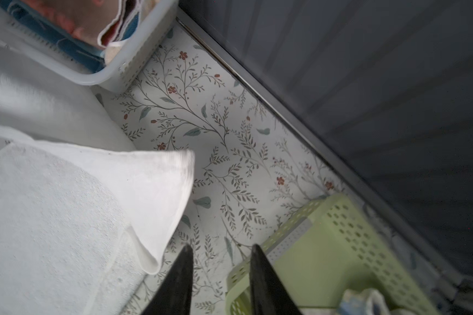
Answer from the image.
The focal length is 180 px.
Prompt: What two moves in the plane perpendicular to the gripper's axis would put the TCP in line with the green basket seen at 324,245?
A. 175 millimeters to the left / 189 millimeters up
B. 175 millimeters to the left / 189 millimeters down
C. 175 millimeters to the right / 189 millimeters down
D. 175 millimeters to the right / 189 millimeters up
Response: C

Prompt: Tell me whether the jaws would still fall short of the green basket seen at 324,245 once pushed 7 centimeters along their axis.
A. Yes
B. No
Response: A

